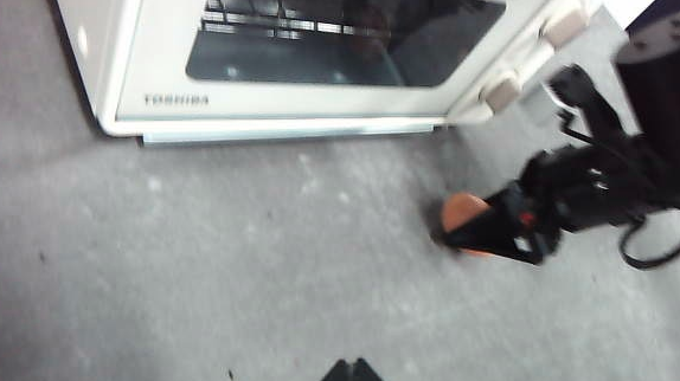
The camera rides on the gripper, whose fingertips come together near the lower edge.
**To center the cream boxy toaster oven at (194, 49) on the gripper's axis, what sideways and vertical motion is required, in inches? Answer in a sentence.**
The alignment correction needed for the cream boxy toaster oven at (194, 49) in the end effector's frame is 3 inches to the left and 3 inches up.

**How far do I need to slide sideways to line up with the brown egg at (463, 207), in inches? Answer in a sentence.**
The sideways correction needed to align the end effector with the brown egg at (463, 207) is 4 inches to the right.

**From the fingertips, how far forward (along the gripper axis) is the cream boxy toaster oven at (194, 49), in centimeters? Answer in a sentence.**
The cream boxy toaster oven at (194, 49) lies ahead of the gripper tips, along the gripper axis, by 21 centimeters.

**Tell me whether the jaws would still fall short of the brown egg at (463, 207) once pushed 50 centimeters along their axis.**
no

